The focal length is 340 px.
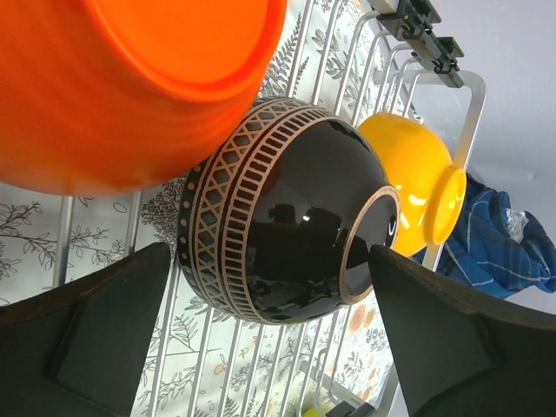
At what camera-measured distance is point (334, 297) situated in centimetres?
13.0

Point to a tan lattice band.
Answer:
(236, 208)

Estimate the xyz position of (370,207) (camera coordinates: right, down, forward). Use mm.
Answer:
(37, -2, 128)

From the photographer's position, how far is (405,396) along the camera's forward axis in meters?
0.11

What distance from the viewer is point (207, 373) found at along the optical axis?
25.0cm

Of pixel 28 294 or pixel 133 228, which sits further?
pixel 133 228

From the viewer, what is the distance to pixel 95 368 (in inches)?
3.58

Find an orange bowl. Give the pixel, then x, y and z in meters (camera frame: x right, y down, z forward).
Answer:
(131, 78), at (-0.026, -0.025, 0.064)

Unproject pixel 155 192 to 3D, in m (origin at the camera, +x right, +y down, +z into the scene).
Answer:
(-0.061, -0.010, 0.180)

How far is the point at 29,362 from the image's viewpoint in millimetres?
67

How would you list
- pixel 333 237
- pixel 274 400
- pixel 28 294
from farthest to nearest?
1. pixel 274 400
2. pixel 28 294
3. pixel 333 237

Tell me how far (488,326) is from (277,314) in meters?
0.08

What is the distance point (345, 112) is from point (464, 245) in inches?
11.13

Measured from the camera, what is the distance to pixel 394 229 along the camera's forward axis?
5.84 inches

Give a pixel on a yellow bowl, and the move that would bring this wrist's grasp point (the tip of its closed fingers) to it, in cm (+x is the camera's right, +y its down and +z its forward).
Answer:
[413, 192], offset (8.6, -3.0, 5.4)

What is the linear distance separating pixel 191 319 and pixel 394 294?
0.15 m

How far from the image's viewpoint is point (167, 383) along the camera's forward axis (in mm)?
223

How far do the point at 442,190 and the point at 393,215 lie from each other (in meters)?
0.08

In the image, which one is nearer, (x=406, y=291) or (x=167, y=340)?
(x=406, y=291)

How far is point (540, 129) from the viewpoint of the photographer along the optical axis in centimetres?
36.3
